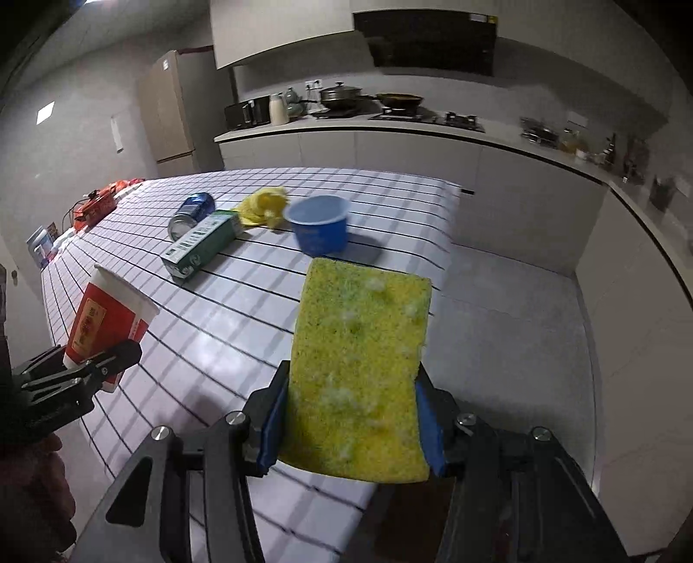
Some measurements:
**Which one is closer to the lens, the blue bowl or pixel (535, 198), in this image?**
The blue bowl.

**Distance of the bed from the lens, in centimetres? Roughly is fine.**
I can't find the bed in this picture.

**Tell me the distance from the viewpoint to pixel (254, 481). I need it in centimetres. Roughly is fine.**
Around 15cm.

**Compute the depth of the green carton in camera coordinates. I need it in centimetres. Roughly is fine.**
Around 32cm.

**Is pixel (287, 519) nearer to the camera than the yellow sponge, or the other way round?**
The yellow sponge.

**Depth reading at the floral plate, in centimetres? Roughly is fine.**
I don't see the floral plate anywhere in the frame.

